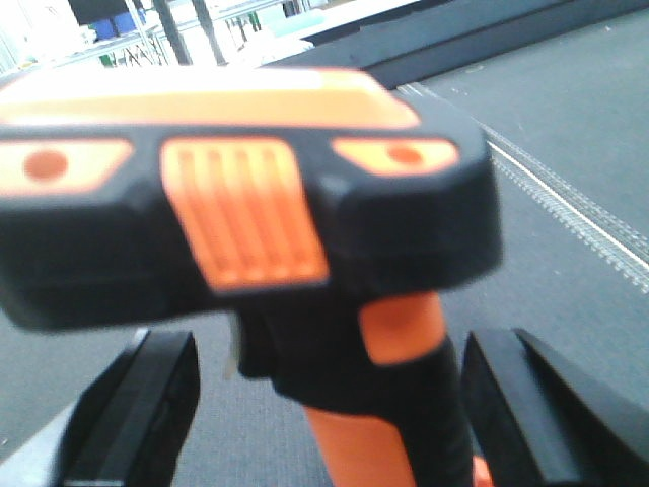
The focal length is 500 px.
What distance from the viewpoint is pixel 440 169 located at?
0.083 meters

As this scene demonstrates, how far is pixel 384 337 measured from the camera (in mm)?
116

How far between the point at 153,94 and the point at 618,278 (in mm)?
265

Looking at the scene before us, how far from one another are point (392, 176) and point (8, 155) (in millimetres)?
59

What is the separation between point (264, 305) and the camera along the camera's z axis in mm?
89

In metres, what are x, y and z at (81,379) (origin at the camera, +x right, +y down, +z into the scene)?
(-0.157, 0.098, 0.328)

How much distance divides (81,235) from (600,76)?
57.2 cm

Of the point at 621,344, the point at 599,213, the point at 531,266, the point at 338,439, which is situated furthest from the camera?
the point at 599,213

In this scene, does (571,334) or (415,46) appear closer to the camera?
(571,334)

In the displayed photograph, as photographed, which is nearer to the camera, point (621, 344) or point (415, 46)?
point (621, 344)

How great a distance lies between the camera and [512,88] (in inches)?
22.20

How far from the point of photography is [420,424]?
0.130 metres

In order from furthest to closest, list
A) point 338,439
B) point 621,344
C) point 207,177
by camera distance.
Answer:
point 621,344 → point 338,439 → point 207,177

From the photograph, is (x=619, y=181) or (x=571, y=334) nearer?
(x=571, y=334)

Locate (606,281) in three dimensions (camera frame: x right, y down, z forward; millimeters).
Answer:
(151, 28, 271)

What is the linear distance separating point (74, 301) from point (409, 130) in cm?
6.1

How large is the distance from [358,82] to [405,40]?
24.60 inches

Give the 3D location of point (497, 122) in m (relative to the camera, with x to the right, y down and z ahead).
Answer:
(0.170, -0.105, 0.496)

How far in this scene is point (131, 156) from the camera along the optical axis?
0.079 m

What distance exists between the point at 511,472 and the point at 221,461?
21.4 centimetres

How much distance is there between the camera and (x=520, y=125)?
0.473 m

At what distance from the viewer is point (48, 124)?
0.081m

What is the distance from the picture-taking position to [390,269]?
0.280 feet
